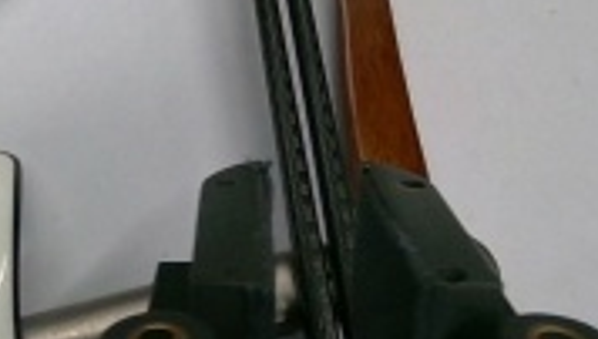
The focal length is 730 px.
The camera is separated from the brown wooden spoon at (371, 41) by 6 in.
The camera is separated from point (263, 122) by 6 in.
The camera is separated from point (498, 68) by 7 in.
The camera is separated from point (404, 213) by 4 in.
The camera is separated from point (122, 119) by 6 in.
The camera is separated from point (357, 109) by 6 in.
